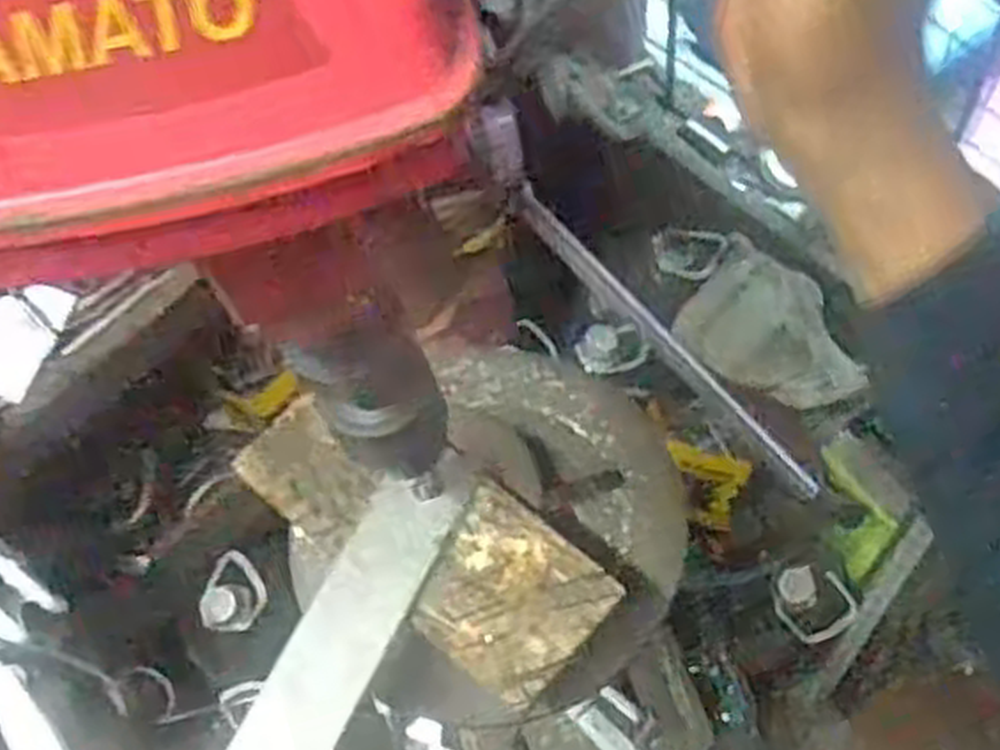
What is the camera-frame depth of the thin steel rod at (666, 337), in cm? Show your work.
Edge pixels: (513, 193), (816, 499)
Actual size parallel to the image plane: about 18.5 cm
Size in the image = sqrt((816 - 513)^2 + (499 - 193)^2) = 431 px
Focal length: about 1080 px
Distance = focal length * actual size / size in the image = 1080 * 18.5 / 431 = 46.4 cm
